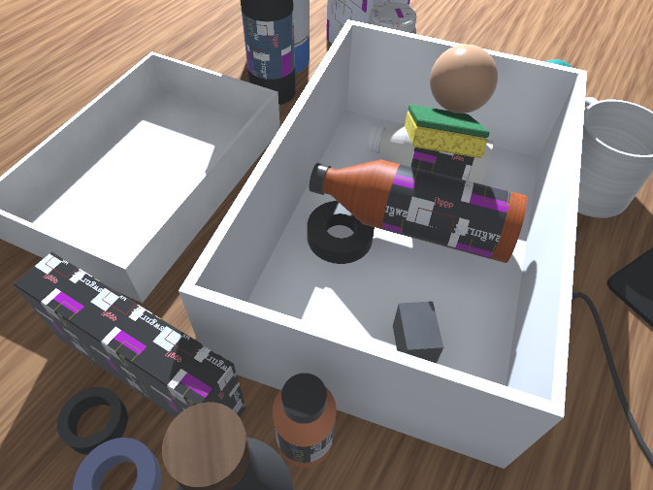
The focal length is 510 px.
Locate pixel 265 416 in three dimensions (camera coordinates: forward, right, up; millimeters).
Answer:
(425, -50, -141)

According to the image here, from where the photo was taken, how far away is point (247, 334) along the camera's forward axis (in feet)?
1.221

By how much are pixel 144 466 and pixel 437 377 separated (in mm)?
227

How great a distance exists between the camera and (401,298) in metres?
0.493

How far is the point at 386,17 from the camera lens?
61.4 cm

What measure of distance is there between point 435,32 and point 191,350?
0.638 meters

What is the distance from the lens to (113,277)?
0.469 m

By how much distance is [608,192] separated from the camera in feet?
1.755

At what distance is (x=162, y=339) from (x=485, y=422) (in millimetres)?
232

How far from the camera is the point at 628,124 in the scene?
56.0 cm

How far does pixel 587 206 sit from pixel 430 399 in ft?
1.087

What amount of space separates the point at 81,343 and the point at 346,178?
269mm

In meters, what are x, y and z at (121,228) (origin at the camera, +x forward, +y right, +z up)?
(0.536, -0.212, 0.017)

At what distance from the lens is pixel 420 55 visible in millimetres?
569

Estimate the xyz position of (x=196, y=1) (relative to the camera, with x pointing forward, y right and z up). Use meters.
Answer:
(0.820, -0.207, 0.388)

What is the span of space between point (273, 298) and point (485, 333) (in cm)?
20.1

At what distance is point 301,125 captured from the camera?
0.492 m

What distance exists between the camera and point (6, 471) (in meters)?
0.395
